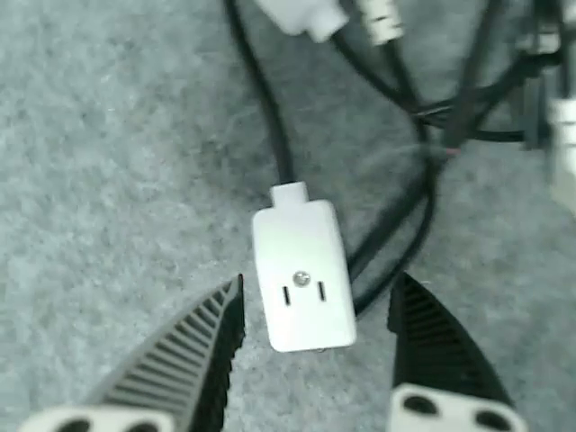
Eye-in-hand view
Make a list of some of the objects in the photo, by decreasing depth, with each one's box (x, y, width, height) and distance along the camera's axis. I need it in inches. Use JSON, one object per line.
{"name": "black cable", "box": [354, 41, 83, 275], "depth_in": 6.2}
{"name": "black cable", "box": [348, 0, 152, 280], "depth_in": 5.9}
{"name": "black cable", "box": [224, 0, 72, 184], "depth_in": 5.8}
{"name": "black cable", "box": [331, 31, 192, 111], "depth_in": 5.5}
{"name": "black cable", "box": [416, 52, 145, 68], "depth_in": 5.5}
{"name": "white plastic connector", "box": [253, 183, 103, 169], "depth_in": 5.3}
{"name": "white plastic connector", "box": [386, 384, 142, 48], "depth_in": 2.9}

